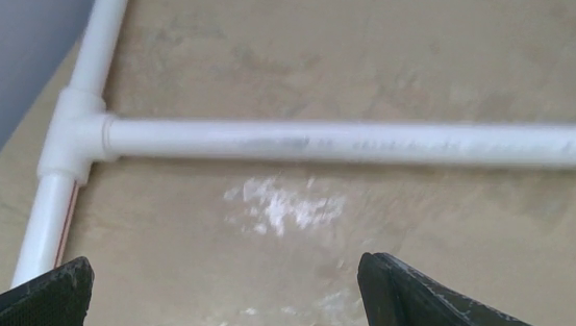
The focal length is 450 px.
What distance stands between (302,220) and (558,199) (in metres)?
0.155

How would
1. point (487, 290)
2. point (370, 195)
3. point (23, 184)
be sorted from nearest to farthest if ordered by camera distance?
point (487, 290)
point (370, 195)
point (23, 184)

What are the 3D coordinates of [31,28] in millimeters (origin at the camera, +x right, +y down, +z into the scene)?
(-202, -106, 343)

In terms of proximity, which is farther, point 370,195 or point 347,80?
point 347,80

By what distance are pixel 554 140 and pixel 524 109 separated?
4.8cm

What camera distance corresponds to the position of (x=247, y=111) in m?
0.327

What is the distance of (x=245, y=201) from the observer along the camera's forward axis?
29.5 cm

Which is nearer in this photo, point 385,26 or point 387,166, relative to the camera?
point 387,166

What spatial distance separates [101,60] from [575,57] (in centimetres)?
33.8

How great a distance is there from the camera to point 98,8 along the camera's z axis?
35.0cm

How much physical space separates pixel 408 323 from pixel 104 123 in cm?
25.1

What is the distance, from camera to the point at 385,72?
1.089ft

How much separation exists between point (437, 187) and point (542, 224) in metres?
0.062

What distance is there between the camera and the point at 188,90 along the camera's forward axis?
341mm

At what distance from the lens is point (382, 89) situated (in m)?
0.326

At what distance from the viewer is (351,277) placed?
0.267 meters

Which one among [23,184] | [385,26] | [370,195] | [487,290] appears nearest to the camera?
[487,290]

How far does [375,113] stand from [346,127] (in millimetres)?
44

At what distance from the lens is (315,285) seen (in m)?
0.267

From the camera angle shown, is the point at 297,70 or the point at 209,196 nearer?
the point at 209,196

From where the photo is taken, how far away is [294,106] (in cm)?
32.5

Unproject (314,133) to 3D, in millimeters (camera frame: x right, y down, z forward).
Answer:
(16, -18, 282)

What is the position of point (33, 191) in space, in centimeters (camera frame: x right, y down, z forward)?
(-18.5, 2.0, 31.2)
